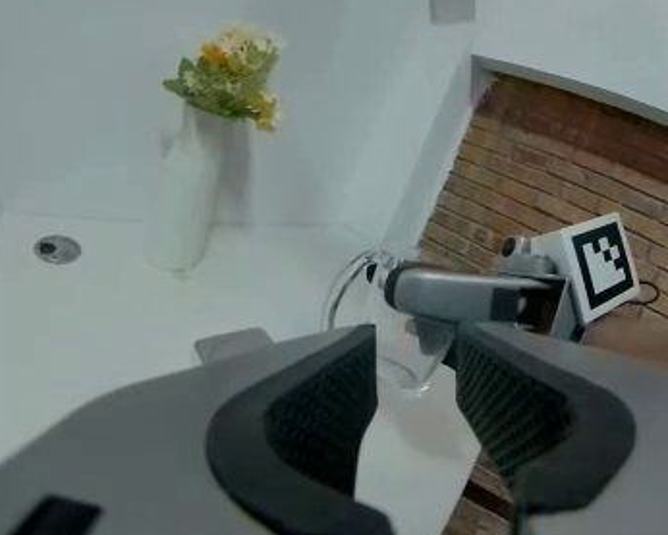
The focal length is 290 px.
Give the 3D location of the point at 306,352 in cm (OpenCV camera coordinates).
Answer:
(-0.9, 2.5, 9.1)

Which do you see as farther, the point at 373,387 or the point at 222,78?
the point at 222,78

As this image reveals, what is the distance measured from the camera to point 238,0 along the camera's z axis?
364 millimetres

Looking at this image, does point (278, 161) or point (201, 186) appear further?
point (278, 161)

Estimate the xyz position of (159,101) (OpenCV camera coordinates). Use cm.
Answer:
(-29.3, -23.9, 40.7)

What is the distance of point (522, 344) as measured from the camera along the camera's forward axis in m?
0.077

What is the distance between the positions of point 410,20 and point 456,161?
1.497ft

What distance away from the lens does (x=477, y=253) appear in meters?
0.822

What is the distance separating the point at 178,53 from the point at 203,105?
0.517 ft

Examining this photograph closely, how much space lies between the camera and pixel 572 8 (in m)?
0.386

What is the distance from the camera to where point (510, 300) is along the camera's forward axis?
14.6 cm

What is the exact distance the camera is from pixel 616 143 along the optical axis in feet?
1.631

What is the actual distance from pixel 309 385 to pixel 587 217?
868 millimetres

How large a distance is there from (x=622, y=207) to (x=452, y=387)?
676 mm

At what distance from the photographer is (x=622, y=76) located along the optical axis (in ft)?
1.185

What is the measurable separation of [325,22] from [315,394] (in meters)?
0.654

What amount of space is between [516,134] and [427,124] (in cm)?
29.6

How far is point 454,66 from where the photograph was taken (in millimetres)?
602

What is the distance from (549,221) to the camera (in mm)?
667

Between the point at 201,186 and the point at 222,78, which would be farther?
the point at 201,186

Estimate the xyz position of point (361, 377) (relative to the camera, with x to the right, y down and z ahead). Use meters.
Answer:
(0.008, 0.037, 0.100)
